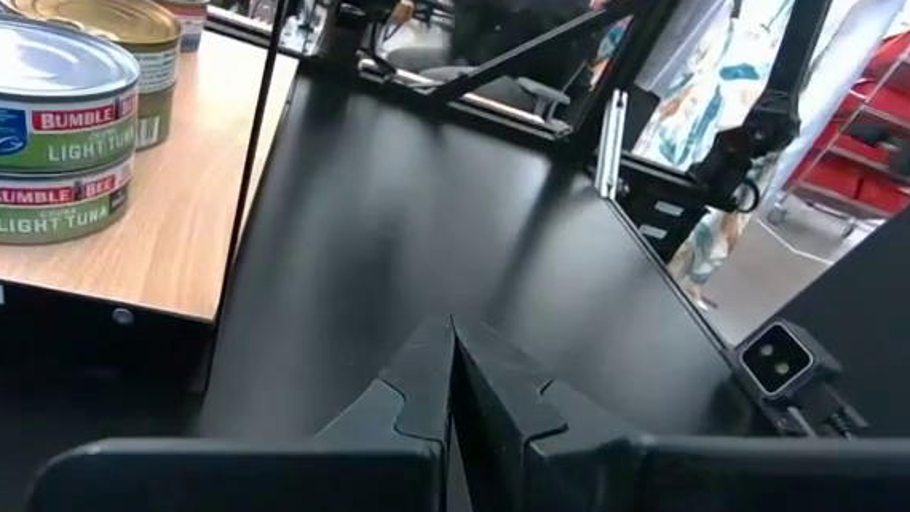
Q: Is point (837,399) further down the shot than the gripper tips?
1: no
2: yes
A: 2
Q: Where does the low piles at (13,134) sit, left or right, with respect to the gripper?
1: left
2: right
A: 1
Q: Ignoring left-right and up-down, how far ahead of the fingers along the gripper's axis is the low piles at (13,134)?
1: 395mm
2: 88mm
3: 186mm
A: 2
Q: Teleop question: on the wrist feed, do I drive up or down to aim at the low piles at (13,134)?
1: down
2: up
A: 2
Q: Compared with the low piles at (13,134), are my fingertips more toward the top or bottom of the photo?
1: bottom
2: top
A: 1
